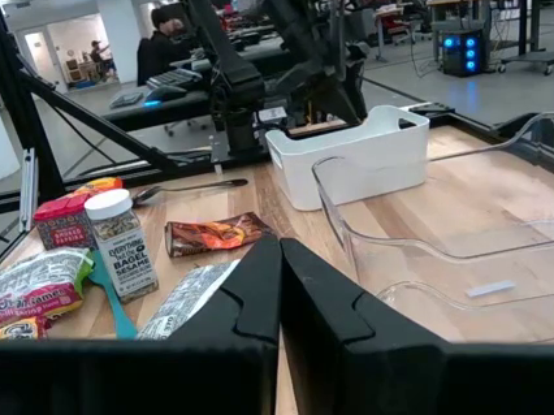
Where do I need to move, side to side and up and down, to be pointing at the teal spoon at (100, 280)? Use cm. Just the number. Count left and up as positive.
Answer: +16.9, -21.2
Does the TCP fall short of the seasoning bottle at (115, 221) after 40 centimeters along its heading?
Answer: No
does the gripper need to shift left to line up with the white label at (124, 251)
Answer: Yes
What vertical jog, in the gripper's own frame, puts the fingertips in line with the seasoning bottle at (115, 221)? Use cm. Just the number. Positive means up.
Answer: -12.2
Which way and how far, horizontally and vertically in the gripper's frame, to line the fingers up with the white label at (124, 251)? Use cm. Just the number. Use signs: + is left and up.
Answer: +12.9, -15.7
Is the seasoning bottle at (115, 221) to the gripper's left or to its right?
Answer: left
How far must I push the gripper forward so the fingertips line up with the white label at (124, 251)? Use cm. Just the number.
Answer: 27.6
